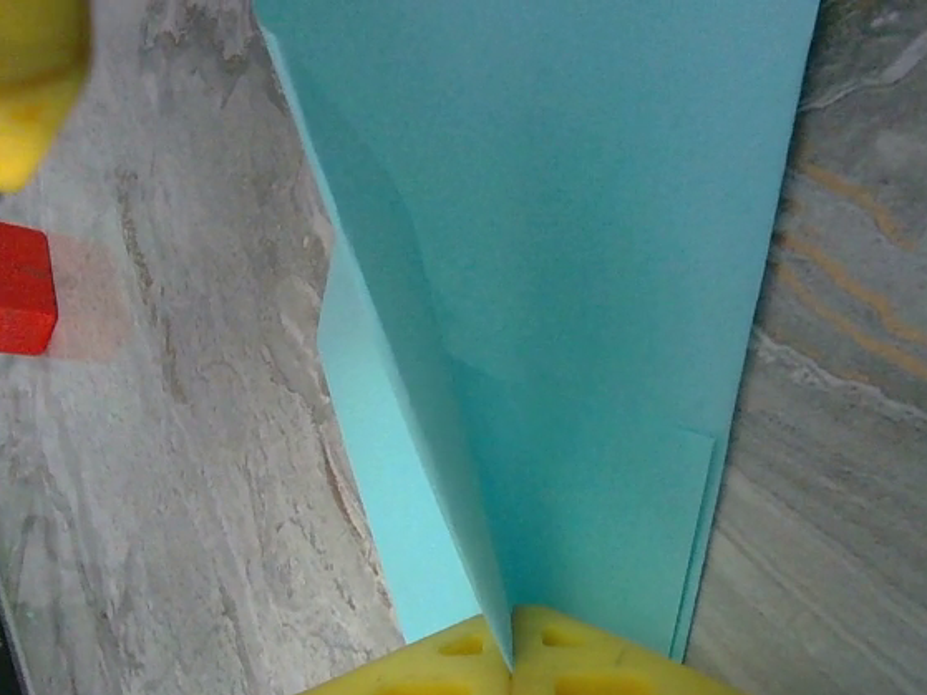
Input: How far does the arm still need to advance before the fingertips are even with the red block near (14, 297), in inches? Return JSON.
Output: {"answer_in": 8.4}
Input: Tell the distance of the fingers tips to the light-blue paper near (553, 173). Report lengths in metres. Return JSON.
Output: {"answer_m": 0.067}
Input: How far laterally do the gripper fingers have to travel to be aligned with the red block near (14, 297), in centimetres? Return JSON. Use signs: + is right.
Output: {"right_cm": -22.2}
